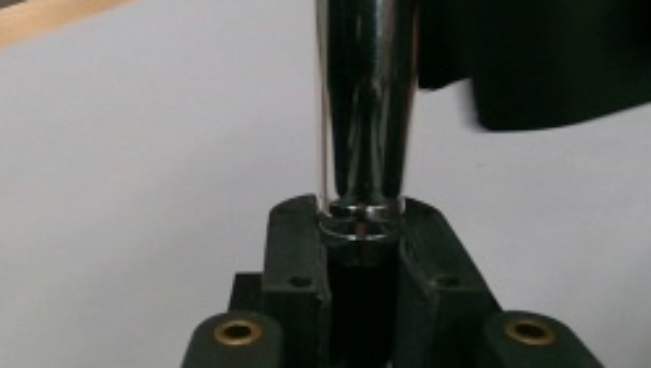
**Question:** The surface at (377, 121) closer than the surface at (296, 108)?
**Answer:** yes

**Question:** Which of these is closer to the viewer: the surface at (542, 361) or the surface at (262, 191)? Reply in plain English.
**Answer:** I'd say the surface at (542, 361).

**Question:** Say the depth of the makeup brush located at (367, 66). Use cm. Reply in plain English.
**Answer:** I'd say 8.2 cm.

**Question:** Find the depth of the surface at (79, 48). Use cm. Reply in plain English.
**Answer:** Estimated at 39.5 cm.

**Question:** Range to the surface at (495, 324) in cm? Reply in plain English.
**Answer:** It's about 7.2 cm away.

